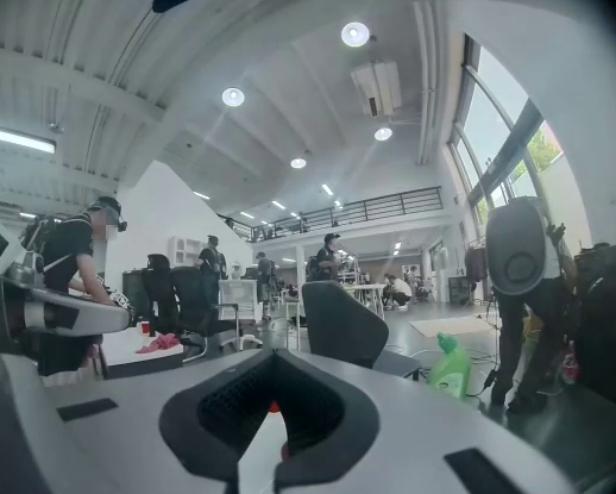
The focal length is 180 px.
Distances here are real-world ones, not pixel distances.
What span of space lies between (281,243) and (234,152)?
3844mm

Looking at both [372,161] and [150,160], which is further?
[372,161]

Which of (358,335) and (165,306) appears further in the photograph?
(165,306)

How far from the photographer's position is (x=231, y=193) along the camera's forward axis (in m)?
7.38

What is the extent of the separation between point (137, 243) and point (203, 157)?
4.66 meters

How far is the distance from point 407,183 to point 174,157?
7.96 m

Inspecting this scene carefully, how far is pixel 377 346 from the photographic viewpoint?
1.721 feet

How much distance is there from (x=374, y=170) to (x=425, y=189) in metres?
1.82

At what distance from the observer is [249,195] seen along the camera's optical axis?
25.485 ft

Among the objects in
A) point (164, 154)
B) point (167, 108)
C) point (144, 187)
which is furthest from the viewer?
point (164, 154)

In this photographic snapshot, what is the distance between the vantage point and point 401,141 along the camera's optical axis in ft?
17.02

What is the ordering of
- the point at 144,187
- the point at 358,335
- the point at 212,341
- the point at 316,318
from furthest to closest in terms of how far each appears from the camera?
the point at 144,187 → the point at 212,341 → the point at 316,318 → the point at 358,335

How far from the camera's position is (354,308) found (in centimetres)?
55.8

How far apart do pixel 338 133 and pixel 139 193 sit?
19.217ft

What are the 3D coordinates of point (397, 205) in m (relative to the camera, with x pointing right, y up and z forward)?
(2.863, 1.333, 5.507)

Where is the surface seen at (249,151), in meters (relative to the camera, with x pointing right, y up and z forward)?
(-2.072, 3.560, 6.015)

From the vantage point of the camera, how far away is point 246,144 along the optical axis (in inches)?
224.47

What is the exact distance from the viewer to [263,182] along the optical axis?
7.49 metres

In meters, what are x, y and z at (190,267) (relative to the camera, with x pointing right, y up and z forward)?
(-0.944, -0.155, 1.255)

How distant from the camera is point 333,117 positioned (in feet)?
16.19

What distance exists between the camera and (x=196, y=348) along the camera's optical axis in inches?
68.97

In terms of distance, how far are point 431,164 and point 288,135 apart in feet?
15.48

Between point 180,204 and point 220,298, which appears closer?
point 220,298
